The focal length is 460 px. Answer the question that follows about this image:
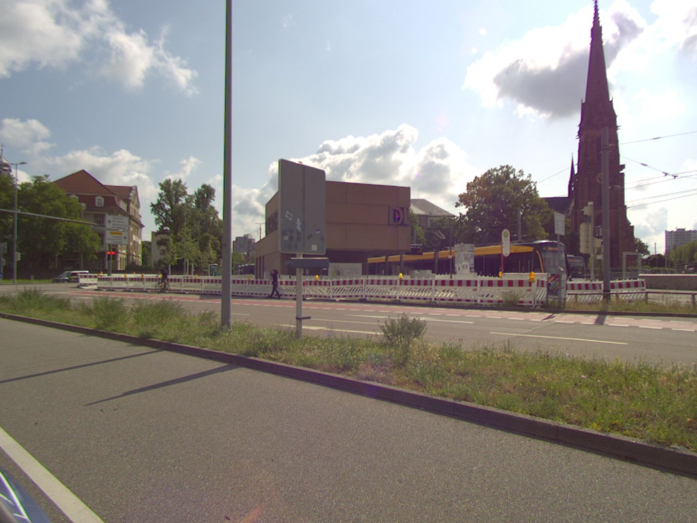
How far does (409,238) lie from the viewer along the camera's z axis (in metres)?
33.9

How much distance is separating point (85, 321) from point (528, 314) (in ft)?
44.0

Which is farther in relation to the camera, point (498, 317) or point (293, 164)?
point (498, 317)

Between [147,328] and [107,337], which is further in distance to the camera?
[107,337]

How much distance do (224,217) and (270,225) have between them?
3046 cm

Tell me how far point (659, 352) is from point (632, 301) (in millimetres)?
12350

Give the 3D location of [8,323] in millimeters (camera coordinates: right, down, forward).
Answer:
(-10070, 1785, 14182)

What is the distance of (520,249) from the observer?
27.7 m

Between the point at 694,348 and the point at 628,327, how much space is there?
9.03ft

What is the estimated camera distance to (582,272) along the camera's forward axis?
41.0m

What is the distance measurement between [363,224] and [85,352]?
82.8 ft

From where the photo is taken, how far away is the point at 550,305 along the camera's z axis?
53.2 ft

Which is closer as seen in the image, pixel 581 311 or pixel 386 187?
pixel 581 311

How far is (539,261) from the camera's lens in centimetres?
2838

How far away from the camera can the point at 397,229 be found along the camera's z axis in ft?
110

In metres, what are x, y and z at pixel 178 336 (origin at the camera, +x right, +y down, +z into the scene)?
(-3.46, 1.47, 9.54)

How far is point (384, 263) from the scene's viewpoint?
4913cm

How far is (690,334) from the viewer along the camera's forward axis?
33.0 feet

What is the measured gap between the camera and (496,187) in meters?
77.0

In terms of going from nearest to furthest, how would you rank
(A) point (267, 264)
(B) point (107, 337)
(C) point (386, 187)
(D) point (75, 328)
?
(B) point (107, 337) < (D) point (75, 328) < (C) point (386, 187) < (A) point (267, 264)

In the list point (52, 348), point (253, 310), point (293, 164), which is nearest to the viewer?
point (293, 164)

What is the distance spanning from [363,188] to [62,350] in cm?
2570

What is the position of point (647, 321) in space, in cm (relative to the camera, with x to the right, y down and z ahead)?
(857, 165, 1273)
